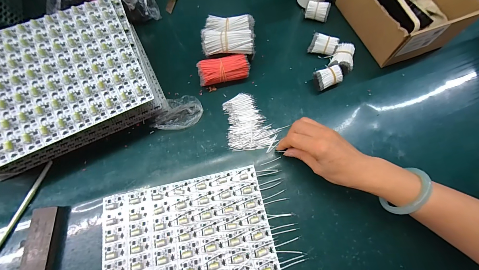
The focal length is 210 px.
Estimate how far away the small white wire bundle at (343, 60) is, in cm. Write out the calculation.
Edge pixels: (353, 44), (341, 69)
Physical size ≈ 5.3 cm
Size in pixels = √((353 - 341)² + (69 - 44)²) = 28 px
Distance from the camera = focal length · physical size / size in pixels = 210 · 5.3 / 28 = 39.8 cm
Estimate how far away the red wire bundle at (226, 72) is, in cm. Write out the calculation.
Edge pixels: (198, 74), (249, 64)
Physical size ≈ 9.8 cm
Size in pixels = √((249 - 198)² + (74 - 64)²) = 52 px
Distance from the camera = focal length · physical size / size in pixels = 210 · 9.8 / 52 = 39.6 cm
